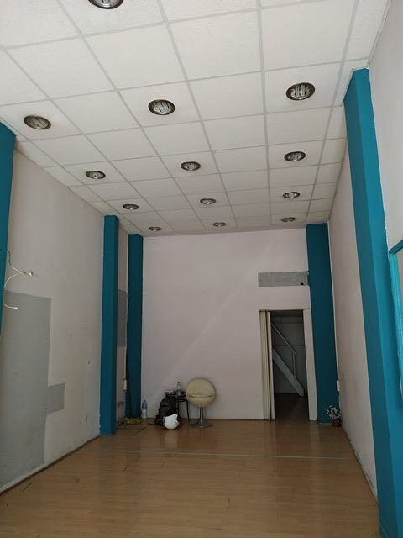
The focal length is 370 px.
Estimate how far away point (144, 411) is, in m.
6.66
